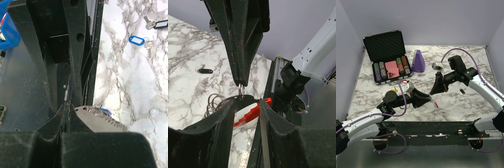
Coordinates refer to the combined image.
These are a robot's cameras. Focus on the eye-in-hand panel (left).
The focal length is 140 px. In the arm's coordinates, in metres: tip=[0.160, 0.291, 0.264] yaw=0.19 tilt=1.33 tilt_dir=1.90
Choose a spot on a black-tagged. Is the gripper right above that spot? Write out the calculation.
Black-tagged: pixel (160, 24)
Where the gripper would land: (120, 133)
Offset right in the image ≈ 0.148 m
Offset up in the image ≈ 0.274 m
Image right, in the arm's axes = (cos(yaw), sin(yaw)) = (cos(0.19), sin(0.19)) = (0.982, 0.189)
Image up, in the arm's axes = (-sin(yaw), cos(yaw)) = (-0.189, 0.982)
Move = offset right × image right + offset up × image up = 0.148 × (0.982, 0.189) + 0.274 × (-0.189, 0.982) = (0.094, 0.297) m
New position = tip + move = (0.160, 0.291) + (0.094, 0.297) = (0.254, 0.588) m
Length of the move = √(0.094² + 0.297²) = 0.312 m
Lined up (within 0.02 m)? 0.312 ≥ 0.02, so no
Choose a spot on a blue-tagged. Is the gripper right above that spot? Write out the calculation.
Blue-tagged: pixel (136, 40)
Where the gripper would land: (120, 133)
Offset right in the image ≈ 0.083 m
Offset up in the image ≈ 0.252 m
Image right, in the arm's axes = (cos(yaw), sin(yaw)) = (cos(0.19), sin(0.19)) = (0.982, 0.189)
Image up, in the arm's axes = (-sin(yaw), cos(yaw)) = (-0.189, 0.982)
Move = offset right × image right + offset up × image up = 0.083 × (0.982, 0.189) + 0.252 × (-0.189, 0.982) = (0.034, 0.263) m
New position = tip + move = (0.160, 0.291) + (0.034, 0.263) = (0.194, 0.554) m
Length of the move = √(0.034² + 0.263²) = 0.265 m
Lined up (within 0.02 m)? 0.265 ≥ 0.02, so no
